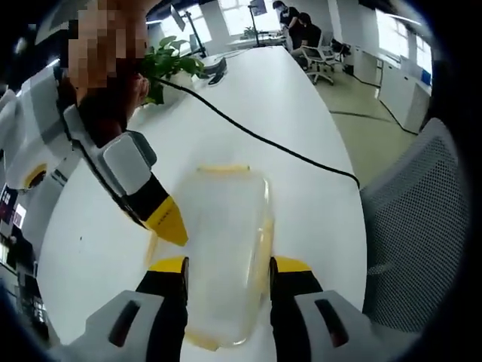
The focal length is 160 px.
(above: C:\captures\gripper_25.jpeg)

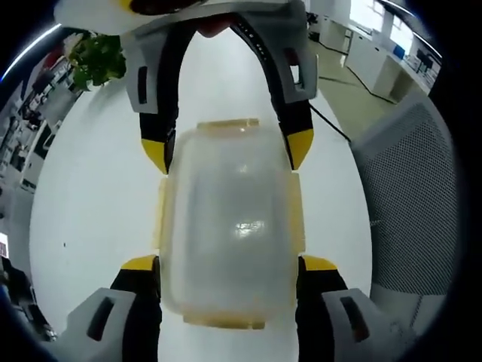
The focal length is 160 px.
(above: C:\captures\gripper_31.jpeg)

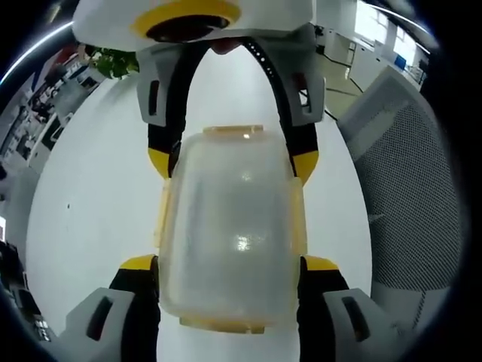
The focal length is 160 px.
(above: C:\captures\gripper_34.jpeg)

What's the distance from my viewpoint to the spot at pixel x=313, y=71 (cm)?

7cm

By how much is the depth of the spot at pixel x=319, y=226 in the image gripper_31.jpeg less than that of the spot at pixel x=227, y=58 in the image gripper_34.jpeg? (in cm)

26cm

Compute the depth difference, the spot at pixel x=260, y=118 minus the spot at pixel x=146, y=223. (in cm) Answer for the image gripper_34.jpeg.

7cm

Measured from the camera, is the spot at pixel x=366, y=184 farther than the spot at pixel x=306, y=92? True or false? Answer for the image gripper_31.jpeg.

true

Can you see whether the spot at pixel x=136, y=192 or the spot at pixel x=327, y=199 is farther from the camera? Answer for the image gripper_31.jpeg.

the spot at pixel x=136, y=192

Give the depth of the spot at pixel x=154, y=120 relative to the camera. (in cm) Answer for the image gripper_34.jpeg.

10cm

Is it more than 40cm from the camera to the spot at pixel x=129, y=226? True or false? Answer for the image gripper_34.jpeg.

false

